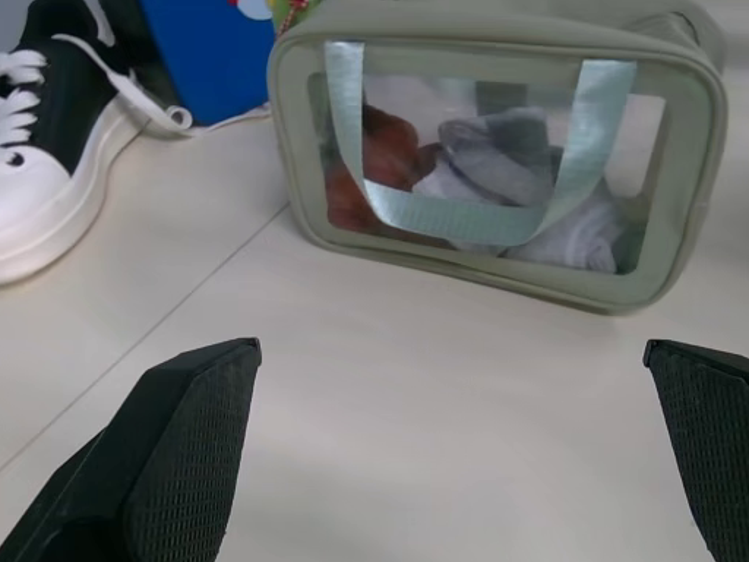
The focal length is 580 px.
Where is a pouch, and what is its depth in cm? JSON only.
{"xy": [514, 133], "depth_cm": 30.7}
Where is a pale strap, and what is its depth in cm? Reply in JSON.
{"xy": [604, 81], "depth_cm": 26.0}
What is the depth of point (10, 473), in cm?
30.0
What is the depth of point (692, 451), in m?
0.09
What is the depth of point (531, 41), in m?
0.27
